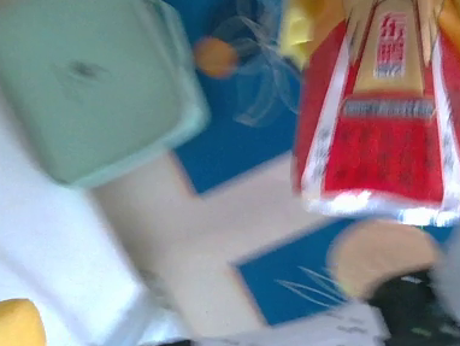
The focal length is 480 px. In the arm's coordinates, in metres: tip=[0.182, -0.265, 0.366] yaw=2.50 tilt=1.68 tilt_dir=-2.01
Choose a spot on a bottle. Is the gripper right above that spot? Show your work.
Bottle: pixel (384, 144)
Spot straight below the gripper: left of the picture
Error right in the picture ≈ -0.009 m, after correcting for the viewing angle (in raw pixels, the point is right of the landing spot)
Error up in the picture ≈ 0.044 m
Picture right, in the arm's axes = (cos(yaw), sin(yaw)) = (cos(2.50), sin(2.50)) = (-0.801, 0.598)
Picture up, in the arm's axes = (-sin(yaw), cos(yaw)) = (-0.598, -0.801)
Move = error right · picture right + error up · picture up = -0.009 · (-0.801, 0.598) + 0.044 · (-0.598, -0.801) = (-0.019, -0.041) m
Goal = tip + move = (0.182, -0.265) + (-0.019, -0.041) = (0.163, -0.306) m
Distance to move = √((-0.019)² + (-0.041)²) = 0.045 m
Lined up (within 0.02 m)? 0.045 ≥ 0.02, so no
